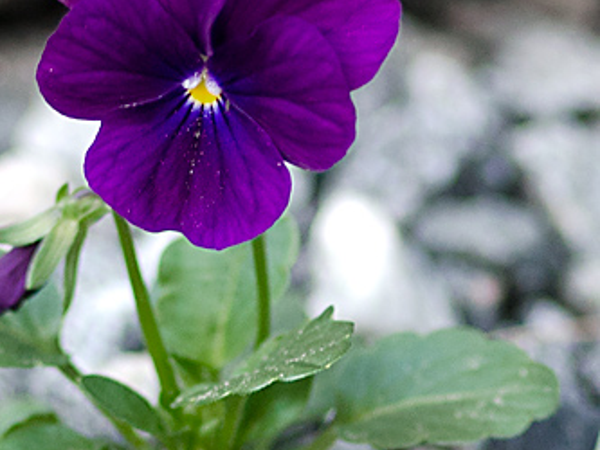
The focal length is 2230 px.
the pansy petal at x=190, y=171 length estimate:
0.02 m
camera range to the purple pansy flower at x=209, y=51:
0.22 m
